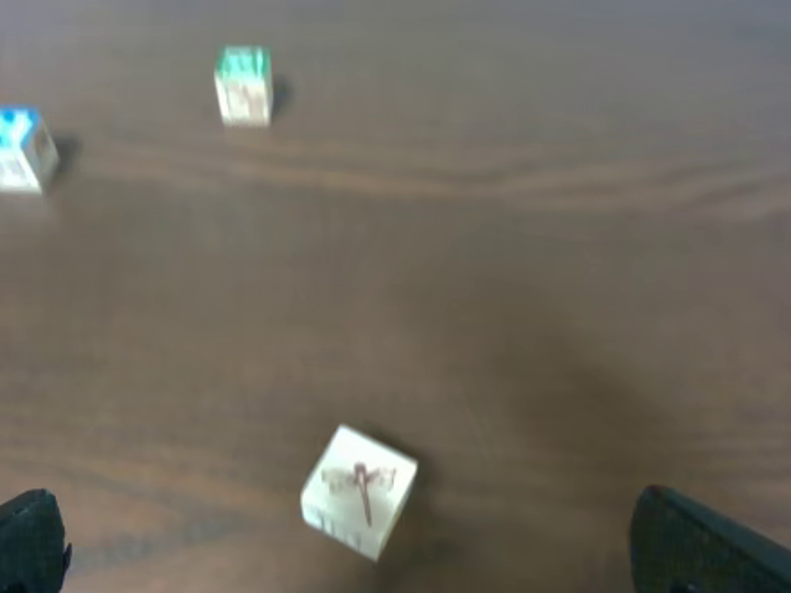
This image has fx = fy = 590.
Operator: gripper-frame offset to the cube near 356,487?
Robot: right 0.6 cm / down 6.1 cm / forward 8.3 cm
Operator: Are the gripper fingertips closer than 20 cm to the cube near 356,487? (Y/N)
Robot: Y
